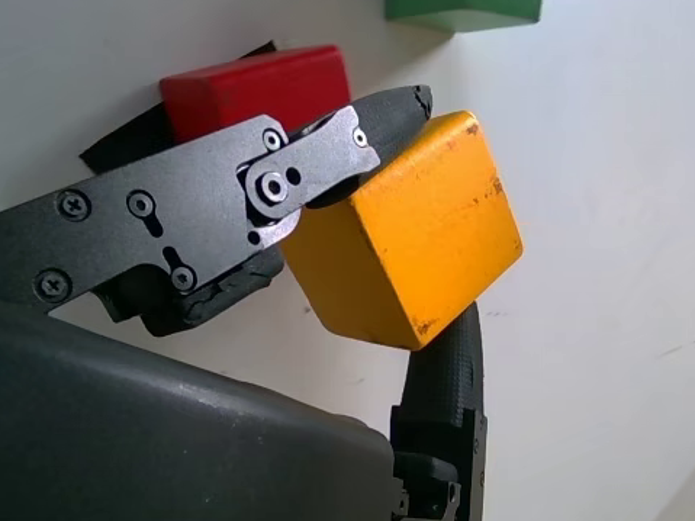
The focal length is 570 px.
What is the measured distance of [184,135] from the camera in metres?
0.208

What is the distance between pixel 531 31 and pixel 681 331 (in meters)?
0.347

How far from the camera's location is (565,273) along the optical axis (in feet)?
1.283

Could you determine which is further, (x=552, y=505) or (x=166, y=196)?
(x=552, y=505)

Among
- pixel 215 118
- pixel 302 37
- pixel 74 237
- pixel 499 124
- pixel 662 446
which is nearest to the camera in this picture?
pixel 74 237

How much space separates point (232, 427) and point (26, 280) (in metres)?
0.032

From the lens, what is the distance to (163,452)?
0.201 feet

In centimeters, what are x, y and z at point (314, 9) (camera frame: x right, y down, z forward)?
(-1.4, -10.3, 24.1)

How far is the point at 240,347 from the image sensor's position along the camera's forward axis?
0.255m

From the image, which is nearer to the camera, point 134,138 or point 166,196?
point 166,196

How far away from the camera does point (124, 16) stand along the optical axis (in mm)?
200

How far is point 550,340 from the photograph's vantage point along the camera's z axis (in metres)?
0.401

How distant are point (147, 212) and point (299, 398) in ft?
0.705

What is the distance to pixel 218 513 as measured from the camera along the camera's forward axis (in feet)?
0.215

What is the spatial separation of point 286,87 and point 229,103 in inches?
0.83

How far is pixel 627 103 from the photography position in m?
0.383

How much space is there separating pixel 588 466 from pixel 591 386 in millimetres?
85

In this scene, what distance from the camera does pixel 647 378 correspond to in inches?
19.97

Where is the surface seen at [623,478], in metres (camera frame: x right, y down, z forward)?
(0.263, 0.208, 0.529)

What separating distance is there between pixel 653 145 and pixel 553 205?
112 mm

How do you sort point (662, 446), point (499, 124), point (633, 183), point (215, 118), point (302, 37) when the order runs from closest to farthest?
point (215, 118), point (302, 37), point (499, 124), point (633, 183), point (662, 446)

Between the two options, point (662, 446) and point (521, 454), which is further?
point (662, 446)

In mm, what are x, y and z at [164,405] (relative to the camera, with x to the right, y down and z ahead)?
(-20, 16, 62)
